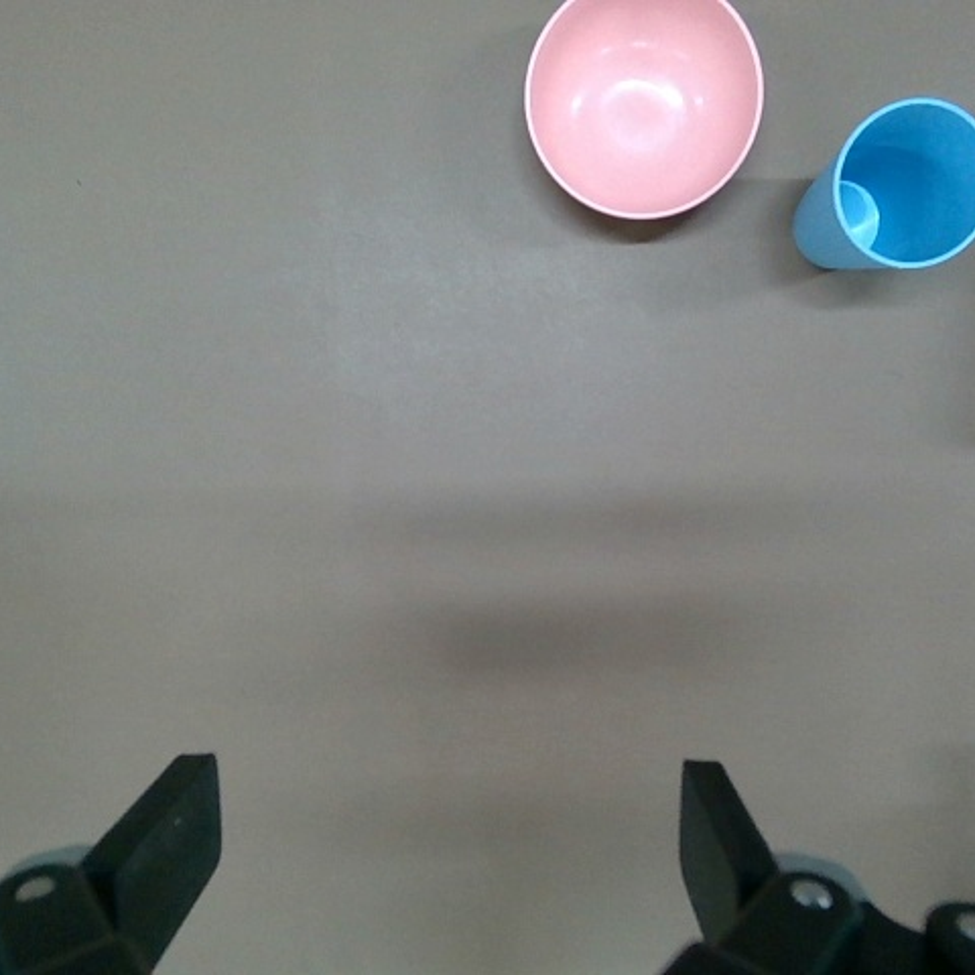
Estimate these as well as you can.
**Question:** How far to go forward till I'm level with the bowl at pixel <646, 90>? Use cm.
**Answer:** Approximately 34.5 centimeters

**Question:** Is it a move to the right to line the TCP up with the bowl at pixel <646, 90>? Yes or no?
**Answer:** Yes

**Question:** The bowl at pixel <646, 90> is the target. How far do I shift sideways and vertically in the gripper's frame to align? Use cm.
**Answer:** Right by 9.8 centimeters, up by 26.6 centimeters

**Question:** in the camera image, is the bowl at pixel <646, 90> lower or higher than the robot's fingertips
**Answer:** Higher

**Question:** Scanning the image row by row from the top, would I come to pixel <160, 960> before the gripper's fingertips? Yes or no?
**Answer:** No

